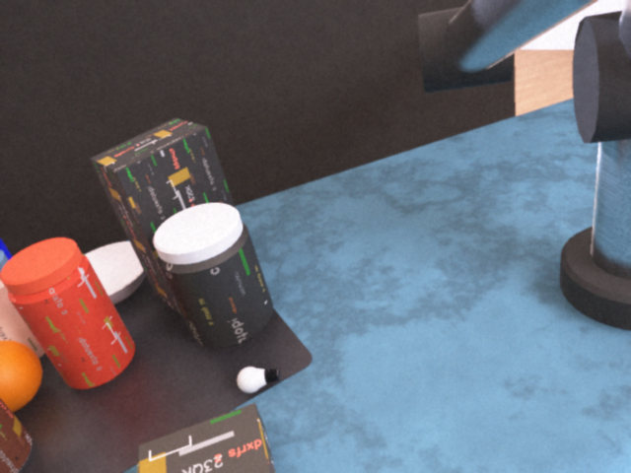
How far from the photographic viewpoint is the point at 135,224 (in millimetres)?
514

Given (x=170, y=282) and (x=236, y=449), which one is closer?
(x=236, y=449)

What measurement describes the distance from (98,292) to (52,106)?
46.2cm

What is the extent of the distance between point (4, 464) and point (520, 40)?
535mm

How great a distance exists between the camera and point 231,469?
367mm

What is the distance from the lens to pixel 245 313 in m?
0.491

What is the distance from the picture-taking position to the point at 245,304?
0.489 m

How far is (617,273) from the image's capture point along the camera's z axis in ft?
1.407

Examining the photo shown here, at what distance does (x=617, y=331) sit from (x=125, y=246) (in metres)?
0.522

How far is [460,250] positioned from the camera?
557 mm

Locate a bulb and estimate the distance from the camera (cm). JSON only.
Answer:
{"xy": [256, 378], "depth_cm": 44.7}

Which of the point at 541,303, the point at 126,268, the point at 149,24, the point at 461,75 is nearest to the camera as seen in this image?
the point at 541,303

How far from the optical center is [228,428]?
0.396 meters

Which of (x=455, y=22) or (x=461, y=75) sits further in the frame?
(x=461, y=75)

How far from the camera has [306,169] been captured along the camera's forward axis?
0.973 metres

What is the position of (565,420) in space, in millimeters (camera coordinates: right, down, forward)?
(173, 127, 377)

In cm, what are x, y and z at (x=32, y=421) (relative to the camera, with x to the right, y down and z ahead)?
(-25.2, 16.4, 48.5)

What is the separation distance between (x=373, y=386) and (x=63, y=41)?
2.169ft
